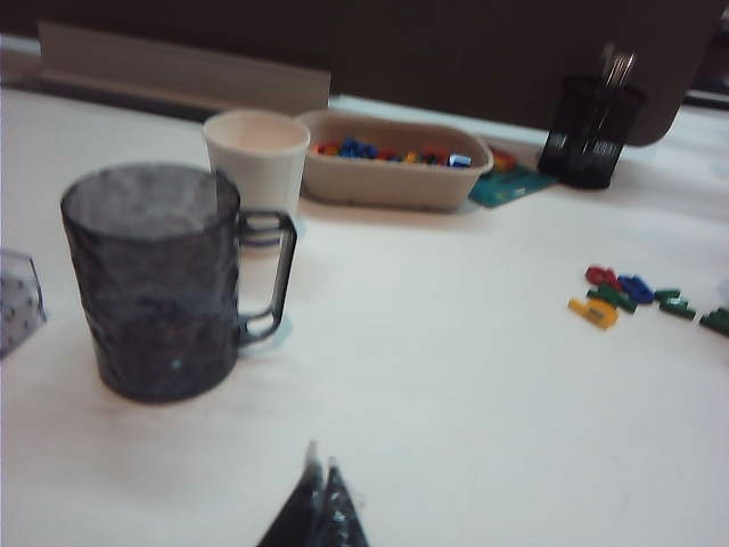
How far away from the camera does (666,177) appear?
0.66 metres

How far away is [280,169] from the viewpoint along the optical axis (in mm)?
340

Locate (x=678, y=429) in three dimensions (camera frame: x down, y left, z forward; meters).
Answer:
(0.091, -0.178, 0.302)

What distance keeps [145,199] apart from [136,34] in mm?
506

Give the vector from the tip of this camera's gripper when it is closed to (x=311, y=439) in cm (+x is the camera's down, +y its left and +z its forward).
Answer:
(4.7, 2.1, 16.6)

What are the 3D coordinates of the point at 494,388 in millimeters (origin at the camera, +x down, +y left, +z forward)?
(69, -74, 309)

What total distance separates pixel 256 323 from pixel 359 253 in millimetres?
121

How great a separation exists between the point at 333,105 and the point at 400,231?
0.32 meters

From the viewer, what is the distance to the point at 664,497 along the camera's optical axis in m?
0.26

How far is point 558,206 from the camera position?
1.763ft

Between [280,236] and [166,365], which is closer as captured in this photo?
[166,365]

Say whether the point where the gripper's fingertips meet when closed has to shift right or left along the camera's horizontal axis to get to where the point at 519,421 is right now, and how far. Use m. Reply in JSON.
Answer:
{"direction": "right", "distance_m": 0.092}

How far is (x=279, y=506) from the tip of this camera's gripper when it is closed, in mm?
155

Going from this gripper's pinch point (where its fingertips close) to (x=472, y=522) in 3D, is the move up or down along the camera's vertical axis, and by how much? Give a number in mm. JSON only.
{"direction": "down", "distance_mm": 77}

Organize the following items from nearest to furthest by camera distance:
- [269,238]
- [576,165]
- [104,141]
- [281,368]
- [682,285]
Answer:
[281,368] < [269,238] < [682,285] < [104,141] < [576,165]

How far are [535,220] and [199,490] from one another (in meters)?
0.39

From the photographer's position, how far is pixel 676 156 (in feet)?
2.41

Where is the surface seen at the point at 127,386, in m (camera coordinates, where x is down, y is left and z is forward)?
(0.058, 0.122, 0.260)

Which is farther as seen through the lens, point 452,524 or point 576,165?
point 576,165

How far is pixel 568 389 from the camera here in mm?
317

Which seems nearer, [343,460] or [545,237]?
[343,460]

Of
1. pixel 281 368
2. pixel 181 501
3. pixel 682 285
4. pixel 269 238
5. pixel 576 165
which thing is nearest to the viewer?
pixel 181 501

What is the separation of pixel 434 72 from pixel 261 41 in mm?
218

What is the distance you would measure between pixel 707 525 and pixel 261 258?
311 mm

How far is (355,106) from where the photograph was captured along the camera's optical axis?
691mm

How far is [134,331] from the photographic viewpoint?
0.780ft

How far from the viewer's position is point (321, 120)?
0.52 metres
